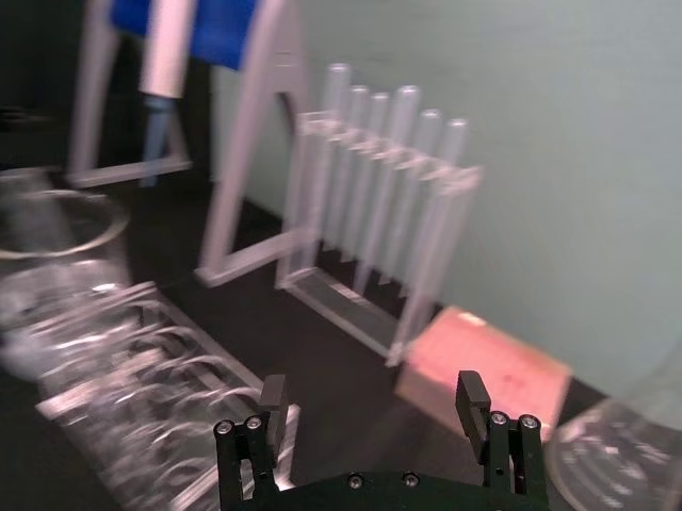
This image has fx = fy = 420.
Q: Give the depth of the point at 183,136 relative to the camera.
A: 98.8 centimetres.
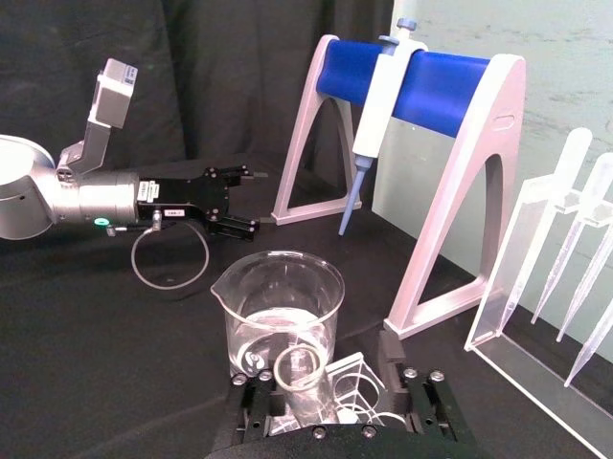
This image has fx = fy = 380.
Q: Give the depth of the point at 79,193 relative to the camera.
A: 37.4 centimetres.
